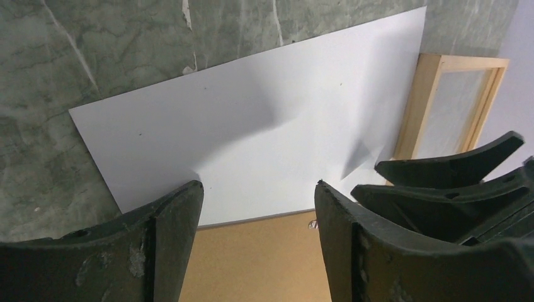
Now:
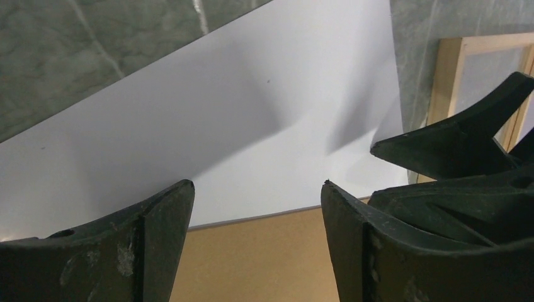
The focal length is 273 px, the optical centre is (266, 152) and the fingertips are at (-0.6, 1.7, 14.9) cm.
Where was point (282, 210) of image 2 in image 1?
[274, 213]
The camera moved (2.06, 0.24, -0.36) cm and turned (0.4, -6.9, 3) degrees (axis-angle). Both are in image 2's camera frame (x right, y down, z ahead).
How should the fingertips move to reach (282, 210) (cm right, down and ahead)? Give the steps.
Same point in image 1: (274, 213)
Lens distortion: small
Without the rotation = (274, 213) rotated by (-0.4, 6.9, -3) degrees = (311, 214)
Shift in x = 311 - 282 = 29 px
Pixels from centre = 311 - 266 = 45 px
Depth = (focal length * move right - pixels from centre * move ahead) / shift = (273 * 2.06 - 45 * (-0.36)) / 29 = (562.38 - (-16.2)) / 29 = 578.58 / 29 = 20.0 cm
Right of the camera = (x - centre x) * depth / focal length = (282 - 266) * 20.0 / 273 = 1.2 cm
Down from the camera = (y - centre y) * depth / focal length = (210 - 152) * 20.0 / 273 = 4.2 cm
Offset = (right, down, depth) - fingertips = (1.2, 4.2, 20.0) - (-0.6, 1.7, 14.9) = (1.8, 2.5, 5.1) cm
Between the fingers? no
